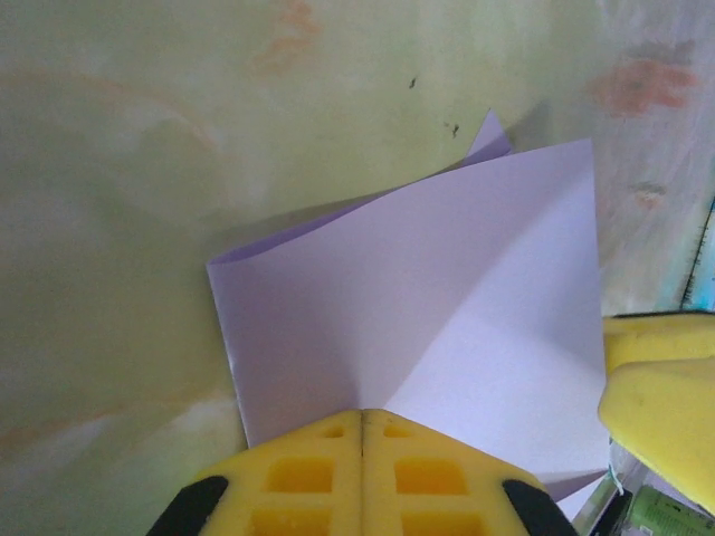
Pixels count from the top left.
* **z offset the spot at pixel (695, 233) from the spot at pixel (307, 184):** 270 mm
* **farther from lens, the spot at pixel (295, 238) or the spot at pixel (525, 327):** the spot at pixel (525, 327)
* **range to the spot at pixel (317, 218):** 73 mm
* **the spot at pixel (371, 243) depth:** 81 mm
